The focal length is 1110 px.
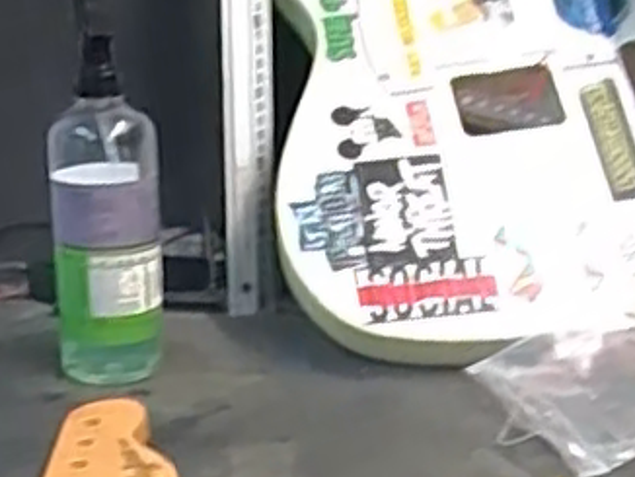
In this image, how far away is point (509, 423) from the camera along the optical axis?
619 millimetres

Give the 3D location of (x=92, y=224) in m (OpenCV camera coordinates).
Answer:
(-0.134, -0.009, 0.659)

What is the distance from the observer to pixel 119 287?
0.66m

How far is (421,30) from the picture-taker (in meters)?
0.80

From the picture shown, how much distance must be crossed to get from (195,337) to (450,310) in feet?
0.62

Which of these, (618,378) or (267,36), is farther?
(267,36)

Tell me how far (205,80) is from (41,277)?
0.20 m

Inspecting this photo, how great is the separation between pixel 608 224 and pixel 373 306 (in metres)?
0.15

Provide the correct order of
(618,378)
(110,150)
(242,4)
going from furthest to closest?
(242,4) → (110,150) → (618,378)

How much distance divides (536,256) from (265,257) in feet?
0.67

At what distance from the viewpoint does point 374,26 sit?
0.80 meters

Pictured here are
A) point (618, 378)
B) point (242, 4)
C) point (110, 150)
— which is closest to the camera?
point (618, 378)

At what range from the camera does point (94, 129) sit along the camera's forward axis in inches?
26.28

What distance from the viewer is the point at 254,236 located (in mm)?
819

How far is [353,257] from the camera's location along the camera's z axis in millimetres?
710

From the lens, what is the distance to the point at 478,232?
0.72 metres

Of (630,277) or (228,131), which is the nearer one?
(630,277)

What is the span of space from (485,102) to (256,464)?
32.1 centimetres

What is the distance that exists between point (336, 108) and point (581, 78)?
0.16m

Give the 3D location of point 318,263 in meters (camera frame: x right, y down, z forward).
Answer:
(0.000, 0.016, 0.708)

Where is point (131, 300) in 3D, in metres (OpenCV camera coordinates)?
(-0.113, 0.038, 0.670)

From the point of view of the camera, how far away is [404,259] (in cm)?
71.1

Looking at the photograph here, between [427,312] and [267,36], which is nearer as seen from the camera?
[427,312]
